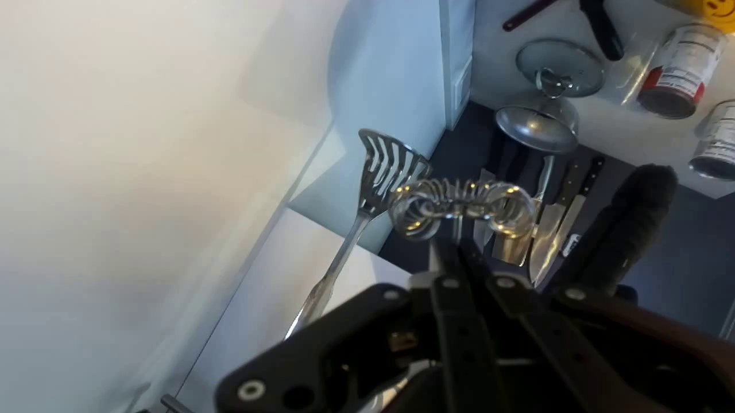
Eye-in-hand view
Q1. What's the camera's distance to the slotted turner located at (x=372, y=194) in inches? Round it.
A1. approximately 18 in

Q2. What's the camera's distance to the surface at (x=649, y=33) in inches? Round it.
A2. approximately 25 in

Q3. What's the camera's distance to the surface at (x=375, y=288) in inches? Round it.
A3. approximately 5 in

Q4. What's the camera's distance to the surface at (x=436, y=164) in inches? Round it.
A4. approximately 45 in

